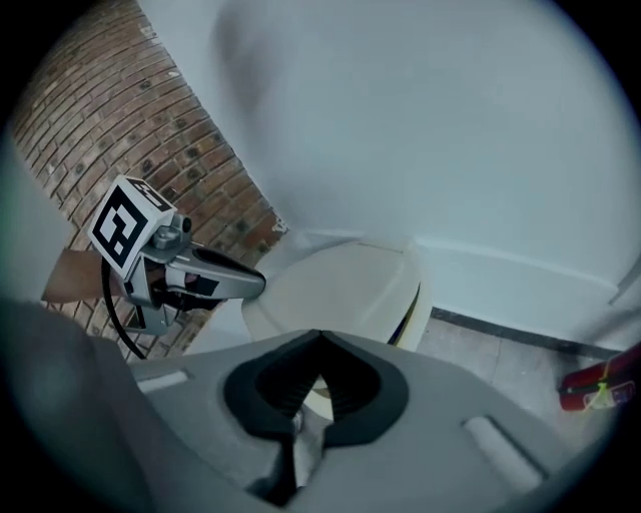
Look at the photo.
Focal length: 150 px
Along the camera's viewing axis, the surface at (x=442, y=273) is 330 mm out.
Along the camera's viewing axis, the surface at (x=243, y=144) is 387 mm out.
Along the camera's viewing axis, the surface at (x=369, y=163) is 259 mm out.
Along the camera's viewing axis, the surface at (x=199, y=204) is 398 mm out.
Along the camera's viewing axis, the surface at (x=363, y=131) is 217 mm out.
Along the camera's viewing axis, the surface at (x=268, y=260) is 589 mm out.
